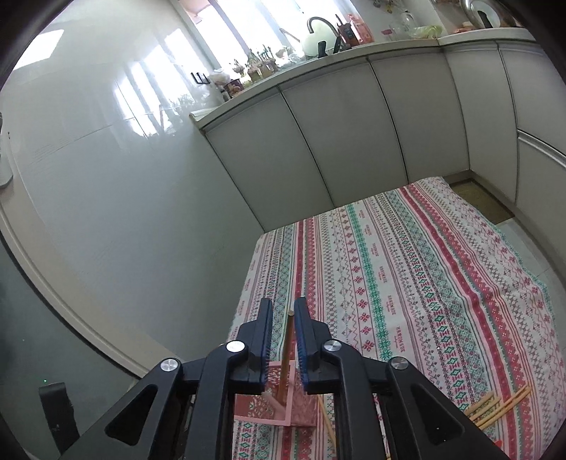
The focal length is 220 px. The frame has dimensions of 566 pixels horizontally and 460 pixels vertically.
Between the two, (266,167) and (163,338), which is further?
(266,167)

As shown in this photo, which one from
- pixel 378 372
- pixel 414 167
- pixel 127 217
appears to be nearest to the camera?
pixel 378 372

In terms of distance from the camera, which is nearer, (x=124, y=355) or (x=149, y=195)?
(x=124, y=355)

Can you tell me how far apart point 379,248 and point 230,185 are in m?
0.795

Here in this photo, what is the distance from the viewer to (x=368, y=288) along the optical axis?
373mm

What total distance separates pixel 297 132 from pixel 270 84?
244 millimetres

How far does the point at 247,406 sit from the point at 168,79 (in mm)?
1185

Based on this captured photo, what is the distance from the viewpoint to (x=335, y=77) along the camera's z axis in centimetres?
66.6

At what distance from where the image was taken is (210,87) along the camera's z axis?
3.383 feet

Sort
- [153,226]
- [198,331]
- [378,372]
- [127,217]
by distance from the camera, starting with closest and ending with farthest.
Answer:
[378,372] → [127,217] → [153,226] → [198,331]

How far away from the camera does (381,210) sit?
1.697 ft

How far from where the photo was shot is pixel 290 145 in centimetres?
88.9

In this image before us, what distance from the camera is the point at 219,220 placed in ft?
2.783

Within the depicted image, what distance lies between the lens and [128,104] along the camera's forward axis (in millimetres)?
471

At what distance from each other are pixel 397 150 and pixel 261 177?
65.7cm

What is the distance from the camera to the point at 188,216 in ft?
2.251

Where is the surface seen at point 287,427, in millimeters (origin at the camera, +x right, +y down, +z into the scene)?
(4, 258, 237)

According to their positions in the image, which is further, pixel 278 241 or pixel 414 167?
pixel 414 167

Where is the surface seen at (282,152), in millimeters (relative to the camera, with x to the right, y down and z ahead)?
(-9, -432, 911)

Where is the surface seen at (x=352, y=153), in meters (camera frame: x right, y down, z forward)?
(0.301, -0.427, 0.874)

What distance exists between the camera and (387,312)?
318 mm

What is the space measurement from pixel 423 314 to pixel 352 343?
120mm

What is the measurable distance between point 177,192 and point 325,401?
2.336ft
